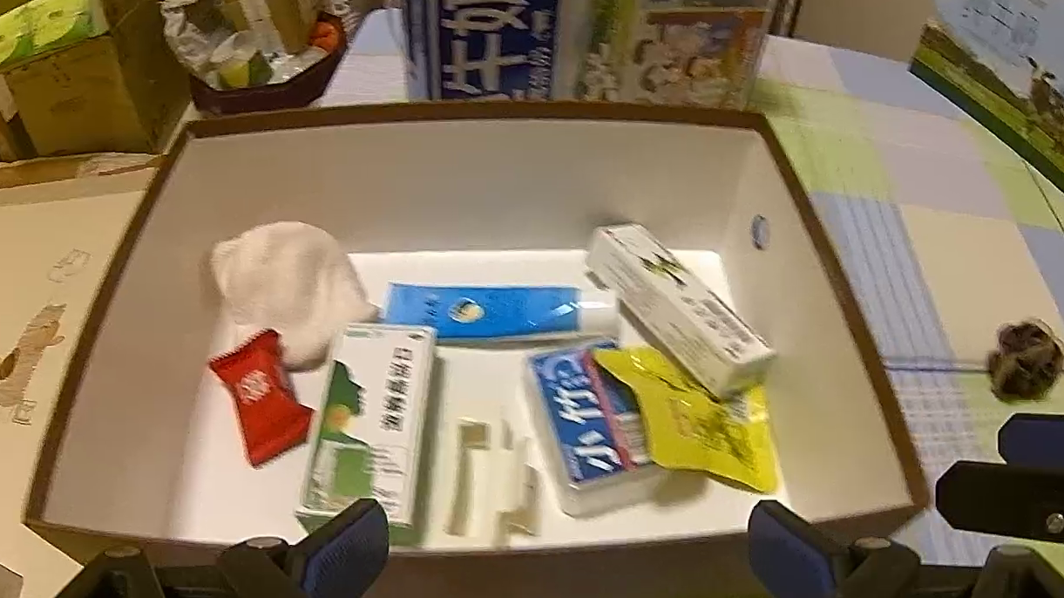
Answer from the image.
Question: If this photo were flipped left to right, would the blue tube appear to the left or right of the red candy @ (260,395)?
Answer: Left.

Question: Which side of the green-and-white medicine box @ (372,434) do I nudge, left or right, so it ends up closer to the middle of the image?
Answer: Left.

